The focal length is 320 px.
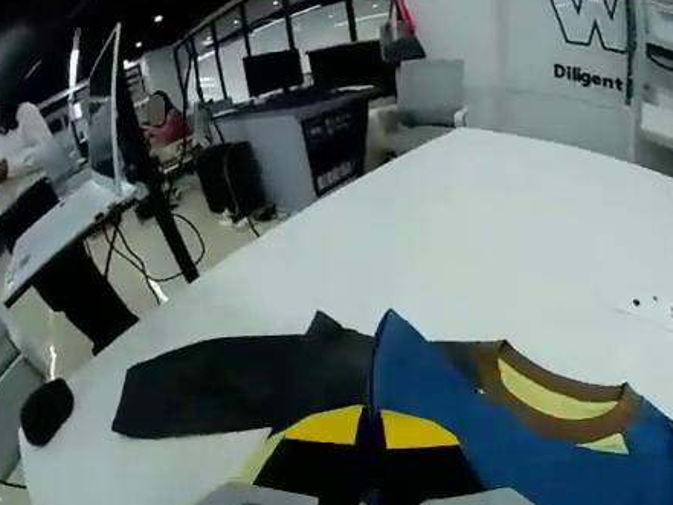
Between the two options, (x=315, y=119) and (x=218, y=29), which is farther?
(x=218, y=29)

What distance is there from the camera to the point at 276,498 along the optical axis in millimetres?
52

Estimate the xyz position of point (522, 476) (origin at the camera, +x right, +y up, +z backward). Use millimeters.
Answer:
(104, -130, -129)

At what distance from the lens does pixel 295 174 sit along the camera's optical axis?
6.831 ft

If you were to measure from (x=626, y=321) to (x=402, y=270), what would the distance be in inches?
9.92

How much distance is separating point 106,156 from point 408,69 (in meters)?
2.081

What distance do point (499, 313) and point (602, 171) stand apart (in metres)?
0.533

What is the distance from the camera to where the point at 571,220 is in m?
0.370

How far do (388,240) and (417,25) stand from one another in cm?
229.6

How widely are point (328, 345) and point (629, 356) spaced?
0.894 ft

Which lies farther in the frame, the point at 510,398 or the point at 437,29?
the point at 437,29

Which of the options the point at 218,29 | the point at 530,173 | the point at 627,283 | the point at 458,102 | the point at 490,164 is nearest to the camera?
the point at 627,283

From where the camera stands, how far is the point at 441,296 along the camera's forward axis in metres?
0.302

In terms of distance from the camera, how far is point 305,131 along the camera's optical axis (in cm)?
188.5

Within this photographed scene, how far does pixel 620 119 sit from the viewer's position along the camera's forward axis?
22.78 inches

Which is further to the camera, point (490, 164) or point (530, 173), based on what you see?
point (490, 164)

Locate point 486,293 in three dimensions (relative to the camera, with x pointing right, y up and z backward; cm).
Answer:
(14.7, -4.0, -29.2)

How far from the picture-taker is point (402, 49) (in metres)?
1.948

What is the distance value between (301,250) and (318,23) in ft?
12.714

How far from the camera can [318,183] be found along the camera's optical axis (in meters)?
2.108

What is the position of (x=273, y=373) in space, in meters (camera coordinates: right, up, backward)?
(-0.053, -0.098, -0.249)

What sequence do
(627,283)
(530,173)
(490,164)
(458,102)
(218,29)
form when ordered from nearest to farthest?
(627,283)
(530,173)
(490,164)
(458,102)
(218,29)

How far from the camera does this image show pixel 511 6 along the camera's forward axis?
155.4 centimetres
